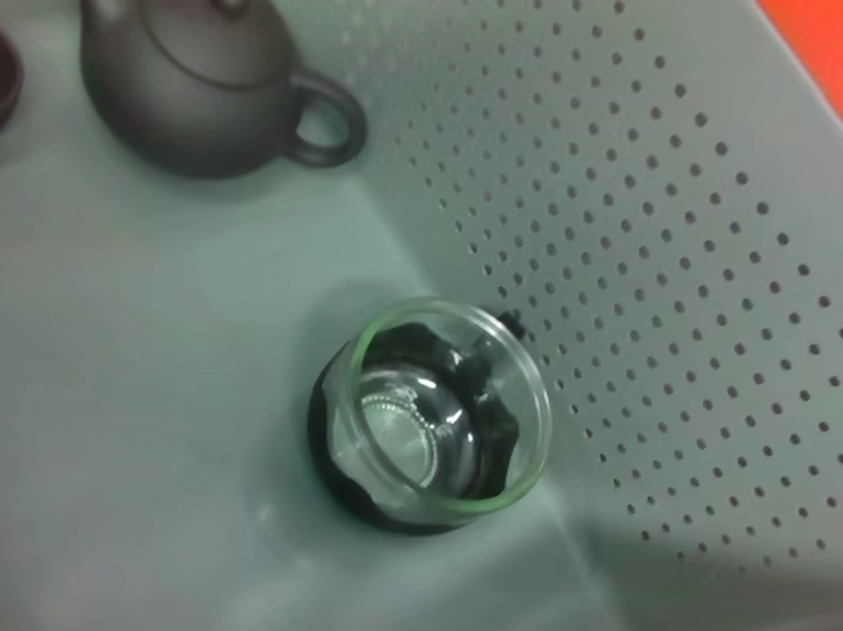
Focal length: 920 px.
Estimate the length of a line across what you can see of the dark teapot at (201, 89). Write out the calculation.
Actual span: about 9.9 cm
Edges: (87, 89), (343, 89)
Apparent span = 343 - 87 = 256 px
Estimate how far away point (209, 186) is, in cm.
35.8
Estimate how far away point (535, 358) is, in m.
0.346
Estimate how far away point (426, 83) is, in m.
0.339
